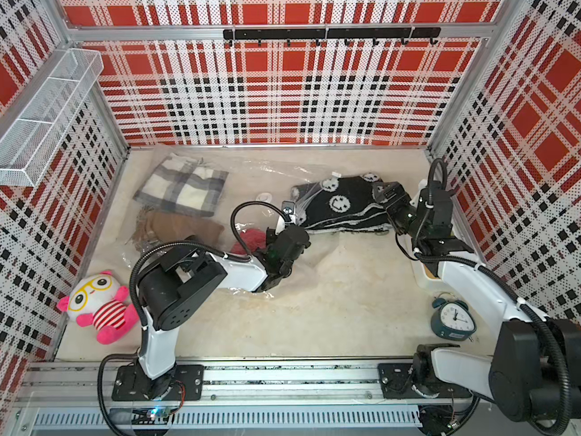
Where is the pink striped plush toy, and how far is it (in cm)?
(97, 301), 79.0 cm
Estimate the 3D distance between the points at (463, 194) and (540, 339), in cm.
74.1
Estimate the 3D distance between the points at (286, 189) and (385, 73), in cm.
49.1
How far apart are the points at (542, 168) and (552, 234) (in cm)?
15.6
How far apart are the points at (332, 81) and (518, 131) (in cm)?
53.3
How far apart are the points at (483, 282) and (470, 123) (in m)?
0.719
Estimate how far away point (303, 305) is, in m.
0.869
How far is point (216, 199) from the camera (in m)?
1.026
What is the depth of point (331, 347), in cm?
80.6
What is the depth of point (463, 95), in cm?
106.1
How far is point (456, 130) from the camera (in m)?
1.155
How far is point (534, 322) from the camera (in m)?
0.438
